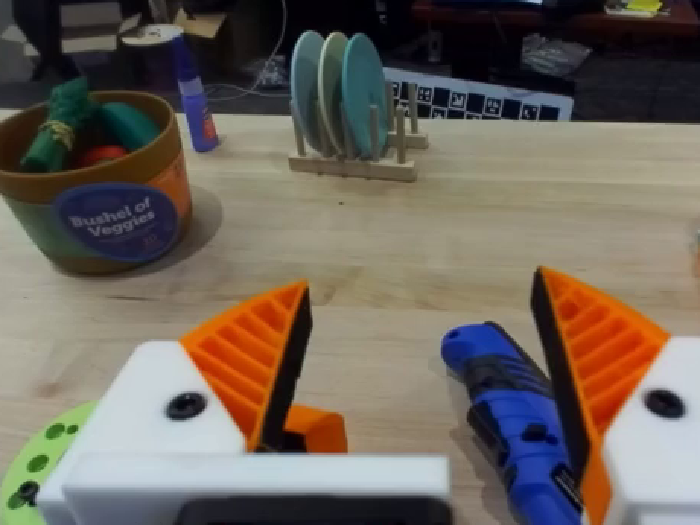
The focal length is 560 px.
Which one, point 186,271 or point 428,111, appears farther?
point 428,111

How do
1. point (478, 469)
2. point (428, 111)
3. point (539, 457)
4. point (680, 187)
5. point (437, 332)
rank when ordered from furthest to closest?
point (428, 111) > point (680, 187) > point (437, 332) > point (478, 469) > point (539, 457)

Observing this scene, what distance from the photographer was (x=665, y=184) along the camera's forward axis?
50.9cm

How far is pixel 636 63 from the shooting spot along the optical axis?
10.071ft

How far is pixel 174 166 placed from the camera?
0.443m

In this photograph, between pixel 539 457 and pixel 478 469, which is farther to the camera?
pixel 478 469

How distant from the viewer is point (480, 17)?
4.329ft

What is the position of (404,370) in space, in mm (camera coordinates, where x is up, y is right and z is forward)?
(-70, 36, 362)

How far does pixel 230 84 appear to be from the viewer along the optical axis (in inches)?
129.61

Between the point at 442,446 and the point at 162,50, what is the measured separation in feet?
10.499

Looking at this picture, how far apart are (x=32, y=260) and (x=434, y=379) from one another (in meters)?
0.346

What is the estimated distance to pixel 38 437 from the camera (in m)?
0.326

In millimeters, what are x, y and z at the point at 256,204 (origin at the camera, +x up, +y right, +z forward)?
(54, -85, 526)

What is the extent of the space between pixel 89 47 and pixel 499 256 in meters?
3.177

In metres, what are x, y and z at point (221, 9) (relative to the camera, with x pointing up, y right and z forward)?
(1.422, -0.714, 3.192)

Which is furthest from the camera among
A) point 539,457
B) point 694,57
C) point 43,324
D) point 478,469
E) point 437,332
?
point 694,57

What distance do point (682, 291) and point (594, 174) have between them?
0.174 metres

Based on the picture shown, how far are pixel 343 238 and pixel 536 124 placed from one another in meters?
0.294

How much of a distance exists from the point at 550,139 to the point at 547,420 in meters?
0.397

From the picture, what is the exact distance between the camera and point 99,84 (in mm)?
3290

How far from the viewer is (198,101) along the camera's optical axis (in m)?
0.587

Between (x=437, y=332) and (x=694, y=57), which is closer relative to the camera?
(x=437, y=332)

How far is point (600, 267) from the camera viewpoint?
425 millimetres
